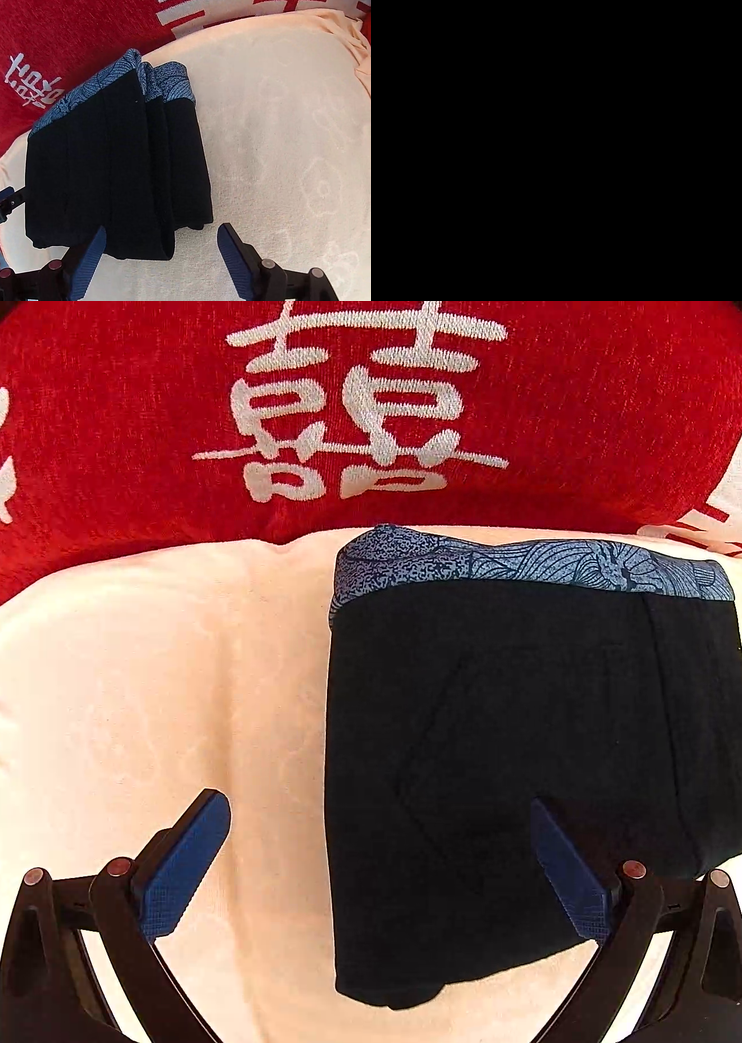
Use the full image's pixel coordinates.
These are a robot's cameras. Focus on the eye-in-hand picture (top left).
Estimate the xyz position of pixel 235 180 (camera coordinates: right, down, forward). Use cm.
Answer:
(4.6, 2.7, 16.7)

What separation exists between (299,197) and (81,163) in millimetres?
210

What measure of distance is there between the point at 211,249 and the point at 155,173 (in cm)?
8.9

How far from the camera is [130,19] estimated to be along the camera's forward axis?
0.182 metres

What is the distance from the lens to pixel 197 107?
0.655 feet

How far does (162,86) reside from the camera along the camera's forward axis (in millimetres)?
175

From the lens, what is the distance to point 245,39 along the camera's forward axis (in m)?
0.194

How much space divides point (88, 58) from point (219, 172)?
235mm

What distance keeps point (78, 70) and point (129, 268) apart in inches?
11.48

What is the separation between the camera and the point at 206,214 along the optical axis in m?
0.149

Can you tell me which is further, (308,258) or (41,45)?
(41,45)

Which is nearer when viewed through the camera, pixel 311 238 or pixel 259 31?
pixel 311 238

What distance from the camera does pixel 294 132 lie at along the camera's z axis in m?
0.156

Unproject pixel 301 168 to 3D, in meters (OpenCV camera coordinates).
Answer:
(0.105, 0.012, 0.147)

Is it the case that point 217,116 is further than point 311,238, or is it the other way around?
point 217,116

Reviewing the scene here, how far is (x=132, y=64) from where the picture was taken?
156 mm

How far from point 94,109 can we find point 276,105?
7.08 inches

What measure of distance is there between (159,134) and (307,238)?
160 millimetres

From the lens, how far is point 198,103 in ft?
0.658

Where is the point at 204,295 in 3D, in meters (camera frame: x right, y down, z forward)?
(0.024, 0.143, 0.148)

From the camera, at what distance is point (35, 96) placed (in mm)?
276
